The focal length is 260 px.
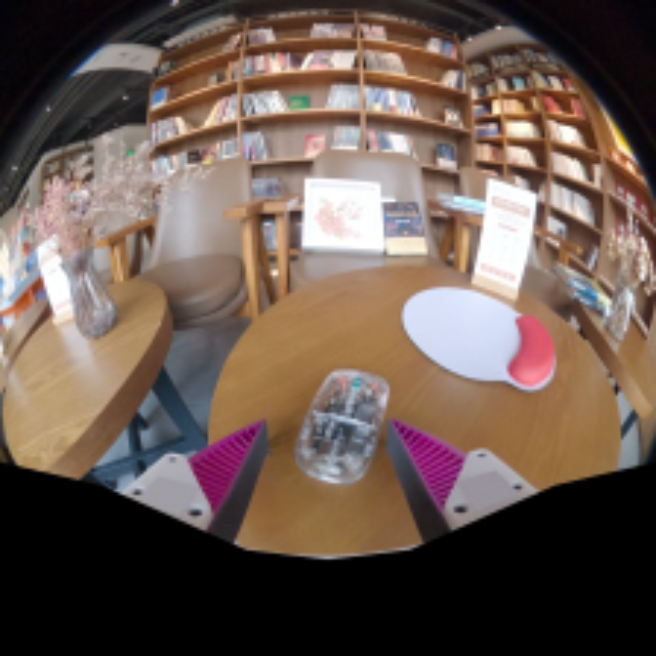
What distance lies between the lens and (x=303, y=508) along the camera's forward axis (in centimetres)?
15.1

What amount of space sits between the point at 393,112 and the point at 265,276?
1.51 meters

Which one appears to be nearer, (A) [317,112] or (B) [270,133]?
(A) [317,112]

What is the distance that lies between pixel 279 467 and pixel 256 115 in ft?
6.61

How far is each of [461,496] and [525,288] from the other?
93.0 cm

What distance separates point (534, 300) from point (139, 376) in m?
0.72

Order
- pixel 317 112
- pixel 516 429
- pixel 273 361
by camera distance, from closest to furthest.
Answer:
1. pixel 516 429
2. pixel 273 361
3. pixel 317 112

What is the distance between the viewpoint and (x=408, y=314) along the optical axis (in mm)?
357

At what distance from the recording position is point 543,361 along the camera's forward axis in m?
0.24

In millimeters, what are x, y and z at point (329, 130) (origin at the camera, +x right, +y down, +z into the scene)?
(9, -1575, 1602)

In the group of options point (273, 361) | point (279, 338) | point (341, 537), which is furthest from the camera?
point (279, 338)

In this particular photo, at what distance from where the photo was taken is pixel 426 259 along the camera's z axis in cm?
85.3

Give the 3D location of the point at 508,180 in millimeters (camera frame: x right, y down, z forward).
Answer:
(2226, -1819, 2146)

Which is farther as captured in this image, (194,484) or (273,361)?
(273,361)

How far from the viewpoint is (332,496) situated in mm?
159

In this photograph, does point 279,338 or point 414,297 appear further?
point 414,297

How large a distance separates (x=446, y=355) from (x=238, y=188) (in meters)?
0.99

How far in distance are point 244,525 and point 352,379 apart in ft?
0.53

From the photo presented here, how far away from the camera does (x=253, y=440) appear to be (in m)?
0.13

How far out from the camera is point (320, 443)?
18.3cm

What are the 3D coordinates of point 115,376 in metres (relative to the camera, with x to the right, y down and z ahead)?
(-0.277, 0.064, 0.240)

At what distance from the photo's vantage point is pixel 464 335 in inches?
12.43

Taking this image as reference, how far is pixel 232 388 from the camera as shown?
0.25 meters
